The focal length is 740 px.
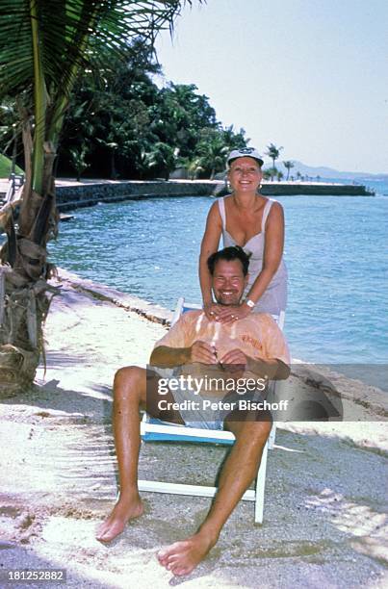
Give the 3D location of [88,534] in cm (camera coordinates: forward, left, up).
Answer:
(287, 41, -94)

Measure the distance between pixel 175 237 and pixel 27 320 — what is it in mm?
22379

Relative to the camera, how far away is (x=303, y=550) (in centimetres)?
284

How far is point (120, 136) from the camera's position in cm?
4388

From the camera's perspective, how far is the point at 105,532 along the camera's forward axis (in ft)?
9.30

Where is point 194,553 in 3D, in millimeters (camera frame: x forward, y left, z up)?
(2656, -3, -935)

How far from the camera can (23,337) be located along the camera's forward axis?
4.66m

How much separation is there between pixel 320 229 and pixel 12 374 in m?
32.6

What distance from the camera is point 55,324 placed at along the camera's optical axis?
7.10m

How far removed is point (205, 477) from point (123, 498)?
0.73 metres

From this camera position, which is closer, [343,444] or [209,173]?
[343,444]

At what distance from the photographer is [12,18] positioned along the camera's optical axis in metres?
4.11

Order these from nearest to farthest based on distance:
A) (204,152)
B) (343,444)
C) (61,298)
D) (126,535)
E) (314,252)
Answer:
(126,535) < (343,444) < (61,298) < (314,252) < (204,152)

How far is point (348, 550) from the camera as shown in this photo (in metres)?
2.86

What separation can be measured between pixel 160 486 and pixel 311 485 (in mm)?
789

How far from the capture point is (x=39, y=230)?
462cm

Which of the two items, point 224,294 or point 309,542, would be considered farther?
point 224,294

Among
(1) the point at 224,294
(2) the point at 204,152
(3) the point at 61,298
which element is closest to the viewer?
(1) the point at 224,294

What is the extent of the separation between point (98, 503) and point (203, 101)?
77.4 metres

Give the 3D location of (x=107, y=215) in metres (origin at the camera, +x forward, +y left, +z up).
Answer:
(31.58, 3.71, 3.40)

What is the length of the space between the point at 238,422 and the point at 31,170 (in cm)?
236

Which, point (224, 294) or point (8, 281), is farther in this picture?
point (8, 281)

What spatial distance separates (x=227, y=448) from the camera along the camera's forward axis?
4.04 meters
